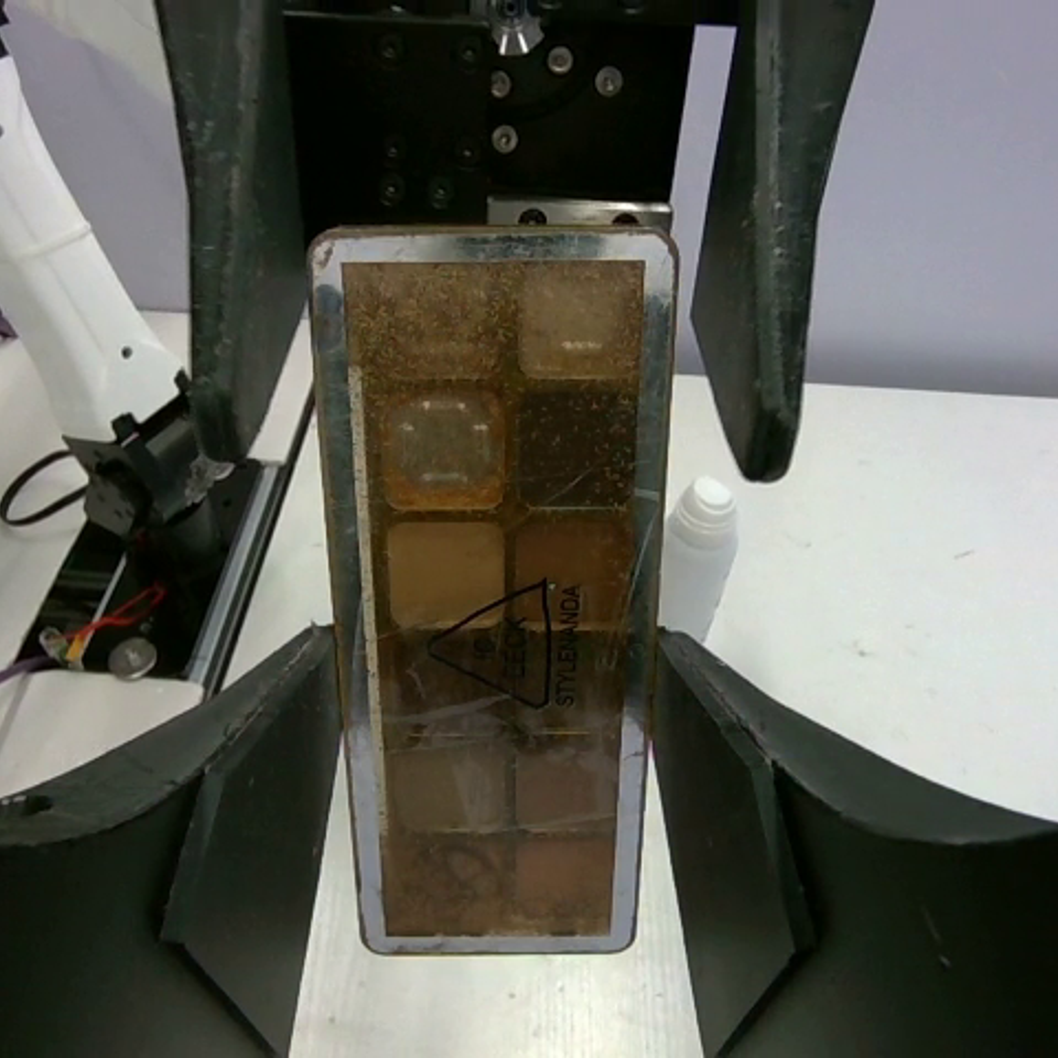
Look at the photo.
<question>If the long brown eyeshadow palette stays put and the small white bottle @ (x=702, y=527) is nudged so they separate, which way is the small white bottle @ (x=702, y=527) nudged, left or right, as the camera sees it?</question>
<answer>right</answer>
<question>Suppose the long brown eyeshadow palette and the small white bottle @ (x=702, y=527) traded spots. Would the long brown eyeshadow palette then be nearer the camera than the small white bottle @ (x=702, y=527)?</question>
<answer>no</answer>
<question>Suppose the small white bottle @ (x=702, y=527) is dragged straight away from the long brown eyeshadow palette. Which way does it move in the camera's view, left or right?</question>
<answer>right</answer>
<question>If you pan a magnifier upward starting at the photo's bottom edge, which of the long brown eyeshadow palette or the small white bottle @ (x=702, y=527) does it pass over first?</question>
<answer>the small white bottle</answer>
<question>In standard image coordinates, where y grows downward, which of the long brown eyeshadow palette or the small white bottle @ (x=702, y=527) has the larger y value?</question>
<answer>the small white bottle</answer>
